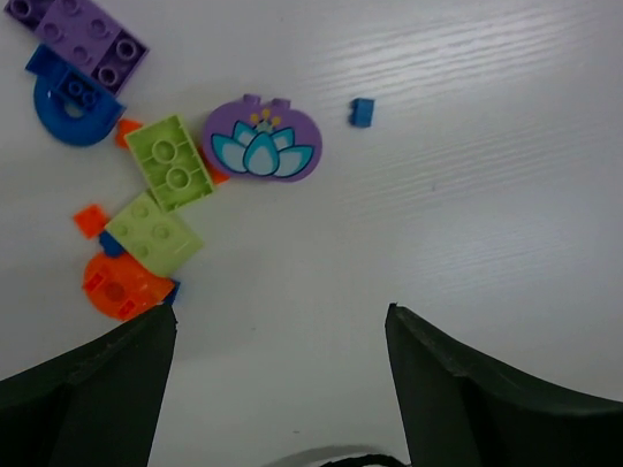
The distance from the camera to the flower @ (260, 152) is 23.6 centimeters.
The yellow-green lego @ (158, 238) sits 25.3 centimeters from the camera.
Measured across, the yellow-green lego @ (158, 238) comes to 4.5 centimeters.
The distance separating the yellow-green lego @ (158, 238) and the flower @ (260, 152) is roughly 7.6 centimeters.
